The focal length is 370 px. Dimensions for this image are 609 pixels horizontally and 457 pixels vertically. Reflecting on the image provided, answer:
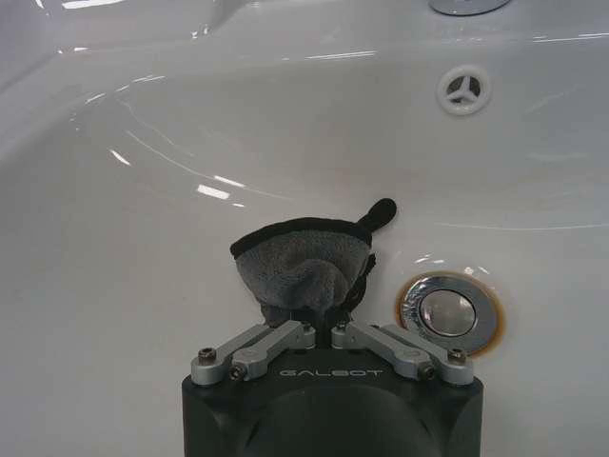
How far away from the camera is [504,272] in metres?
0.24

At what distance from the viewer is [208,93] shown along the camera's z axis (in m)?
0.27

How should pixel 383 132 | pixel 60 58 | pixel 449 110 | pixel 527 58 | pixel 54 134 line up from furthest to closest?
pixel 60 58 > pixel 54 134 > pixel 383 132 > pixel 449 110 > pixel 527 58

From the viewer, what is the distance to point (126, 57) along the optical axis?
1.000ft

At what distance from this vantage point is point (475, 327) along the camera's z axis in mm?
231

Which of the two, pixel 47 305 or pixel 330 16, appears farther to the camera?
pixel 47 305

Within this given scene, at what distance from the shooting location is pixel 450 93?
8.57 inches

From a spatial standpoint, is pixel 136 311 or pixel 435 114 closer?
pixel 435 114

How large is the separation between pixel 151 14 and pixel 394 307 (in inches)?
11.99

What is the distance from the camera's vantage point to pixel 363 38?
0.768 ft

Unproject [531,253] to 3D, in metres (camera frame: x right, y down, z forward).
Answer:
(0.151, 0.014, 0.240)

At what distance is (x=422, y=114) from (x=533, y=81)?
6.0 centimetres

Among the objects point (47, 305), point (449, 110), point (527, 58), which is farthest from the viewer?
point (47, 305)

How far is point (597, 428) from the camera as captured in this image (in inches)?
7.40

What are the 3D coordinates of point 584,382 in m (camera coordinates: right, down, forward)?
(0.156, 0.083, 0.201)

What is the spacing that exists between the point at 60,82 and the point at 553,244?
388mm

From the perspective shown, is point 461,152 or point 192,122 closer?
point 461,152

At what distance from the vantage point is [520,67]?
0.20 m

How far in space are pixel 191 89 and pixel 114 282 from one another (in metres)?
0.16

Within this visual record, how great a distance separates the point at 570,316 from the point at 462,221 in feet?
0.28

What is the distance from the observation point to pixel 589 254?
226mm

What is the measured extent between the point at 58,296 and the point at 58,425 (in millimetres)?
99

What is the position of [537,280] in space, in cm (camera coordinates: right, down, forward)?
(15.2, 3.1, 23.4)
